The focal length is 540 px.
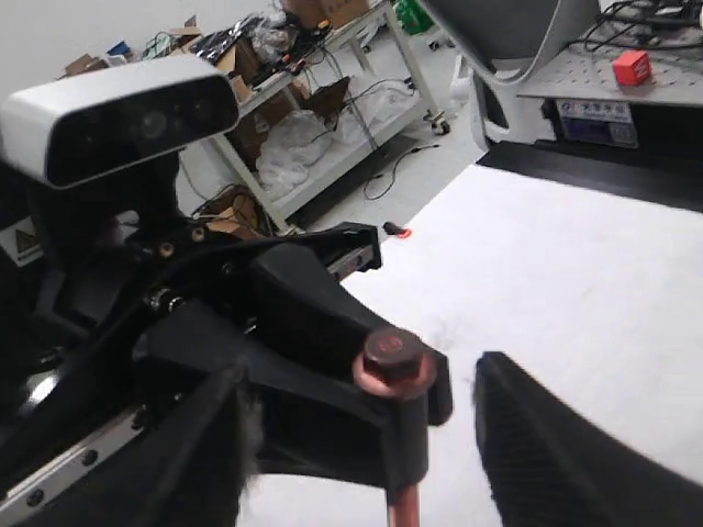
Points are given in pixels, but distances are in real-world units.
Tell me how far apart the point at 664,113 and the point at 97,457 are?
677 mm

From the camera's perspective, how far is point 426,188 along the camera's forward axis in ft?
7.038

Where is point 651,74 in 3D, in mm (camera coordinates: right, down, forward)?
(366, -205, 671)

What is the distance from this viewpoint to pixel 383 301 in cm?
69.4

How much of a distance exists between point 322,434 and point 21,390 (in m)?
0.102

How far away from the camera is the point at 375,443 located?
12.7 cm

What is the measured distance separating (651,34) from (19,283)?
78.9cm

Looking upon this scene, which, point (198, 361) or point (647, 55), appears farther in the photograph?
point (647, 55)

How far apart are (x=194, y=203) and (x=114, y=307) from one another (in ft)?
8.486

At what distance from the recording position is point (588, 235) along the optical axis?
601mm

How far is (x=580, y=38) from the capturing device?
809 millimetres

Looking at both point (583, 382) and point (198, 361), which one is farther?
point (583, 382)

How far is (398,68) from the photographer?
3.020 m

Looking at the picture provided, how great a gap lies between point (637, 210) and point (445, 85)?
229.5 centimetres

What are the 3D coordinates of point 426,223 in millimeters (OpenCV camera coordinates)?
(104, -24, 775)

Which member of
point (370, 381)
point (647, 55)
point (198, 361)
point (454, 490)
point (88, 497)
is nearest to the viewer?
point (88, 497)

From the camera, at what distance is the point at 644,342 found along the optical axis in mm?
475

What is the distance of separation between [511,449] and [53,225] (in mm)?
169

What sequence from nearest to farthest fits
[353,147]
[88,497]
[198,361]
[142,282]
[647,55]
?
[88,497], [198,361], [142,282], [647,55], [353,147]

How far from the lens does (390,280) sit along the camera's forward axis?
28.37 inches

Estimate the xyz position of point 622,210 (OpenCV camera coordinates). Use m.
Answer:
(0.297, -0.033, 0.604)

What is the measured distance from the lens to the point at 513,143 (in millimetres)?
823

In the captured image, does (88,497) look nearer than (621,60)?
Yes
